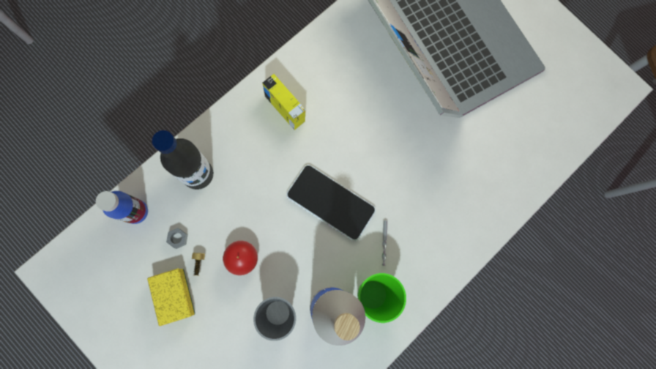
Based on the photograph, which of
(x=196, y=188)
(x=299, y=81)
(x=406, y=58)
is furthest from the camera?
(x=299, y=81)

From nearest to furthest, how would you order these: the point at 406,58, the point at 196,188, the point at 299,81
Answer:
the point at 406,58 < the point at 196,188 < the point at 299,81

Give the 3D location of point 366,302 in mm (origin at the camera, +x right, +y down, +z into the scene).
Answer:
(70, 215, 861)

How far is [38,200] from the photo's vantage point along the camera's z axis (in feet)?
5.61

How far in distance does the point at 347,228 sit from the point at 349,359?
233mm

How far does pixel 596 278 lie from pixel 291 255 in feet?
4.69

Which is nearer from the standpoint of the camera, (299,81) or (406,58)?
(406,58)

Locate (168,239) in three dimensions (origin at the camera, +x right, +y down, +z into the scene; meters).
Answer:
(-0.286, 0.098, 0.848)

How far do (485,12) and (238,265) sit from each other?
27.69 inches

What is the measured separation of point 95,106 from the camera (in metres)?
1.78

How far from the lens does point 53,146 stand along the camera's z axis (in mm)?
1749

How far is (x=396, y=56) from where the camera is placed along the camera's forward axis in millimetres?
957

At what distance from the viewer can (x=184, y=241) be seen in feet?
2.78

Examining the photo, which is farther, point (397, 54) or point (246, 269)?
point (397, 54)

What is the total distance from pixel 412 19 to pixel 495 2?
0.592 ft

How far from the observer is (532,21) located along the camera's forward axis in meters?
0.99

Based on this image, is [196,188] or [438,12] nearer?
[196,188]

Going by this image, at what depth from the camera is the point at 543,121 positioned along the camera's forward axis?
0.95m

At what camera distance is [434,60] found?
0.95m

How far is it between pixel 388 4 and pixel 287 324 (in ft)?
2.04

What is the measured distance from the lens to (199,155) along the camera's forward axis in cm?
76.5

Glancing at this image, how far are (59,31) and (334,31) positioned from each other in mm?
1394

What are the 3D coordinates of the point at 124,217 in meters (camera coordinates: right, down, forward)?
(-0.337, 0.054, 0.782)
